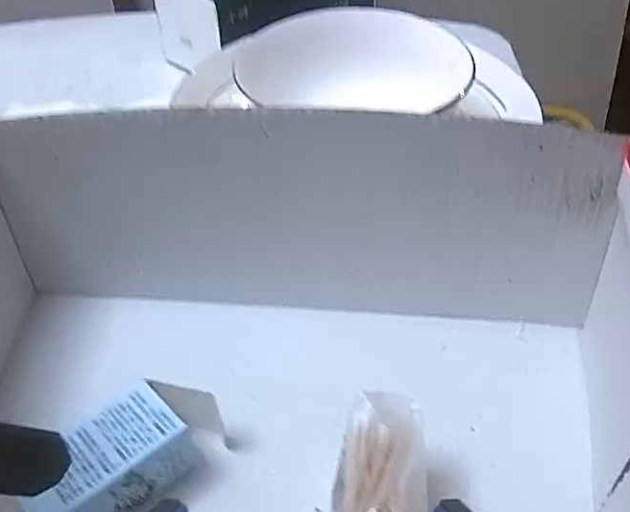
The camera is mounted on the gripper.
Question: Compared with the spot at pixel (64, 312), is the spot at pixel (326, 204) closer to the camera?
Answer: Yes.

Question: Compared with the spot at pixel (412, 499), is the spot at pixel (293, 170) closer to the camera?
Answer: No.

Question: I want to know how far the spot at pixel (331, 377) is from the camera. In centimetres, please. Roughly is fine.
Answer: 31 centimetres.

Question: Give the depth of the spot at pixel (249, 128) relative to the camera. In centimetres, please. Roughly is fine.
Answer: 28 centimetres.

Question: Next, the distance between the spot at pixel (249, 128) and the spot at pixel (412, 499). In centimetres, please. Roughly is fine.
Answer: 15 centimetres.

Question: How far is the spot at pixel (298, 467) from me, looking through this camera in centimetres? Roughly is fine.
Answer: 28 centimetres.

Question: What's the length of the vector from the spot at pixel (331, 377) to the spot at pixel (64, 312) in centimetres? Roughly is fine.
Answer: 14 centimetres.

